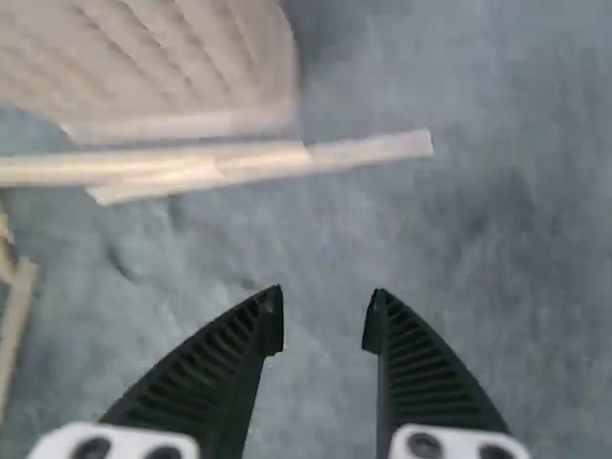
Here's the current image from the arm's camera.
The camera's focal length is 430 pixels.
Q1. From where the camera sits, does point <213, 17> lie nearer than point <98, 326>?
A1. yes

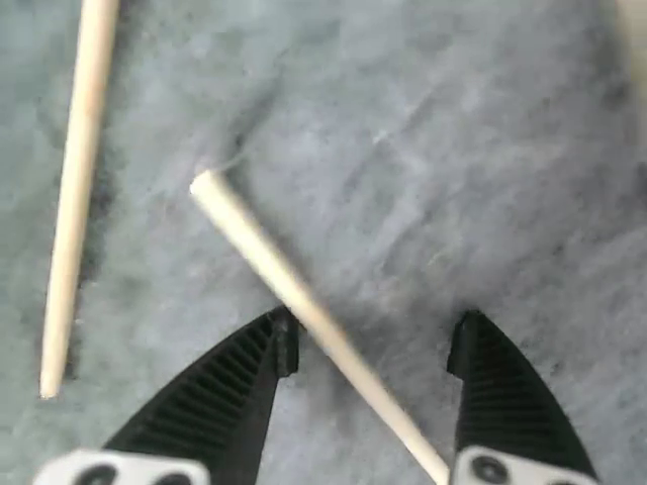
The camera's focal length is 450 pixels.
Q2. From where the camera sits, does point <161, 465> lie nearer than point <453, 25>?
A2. yes

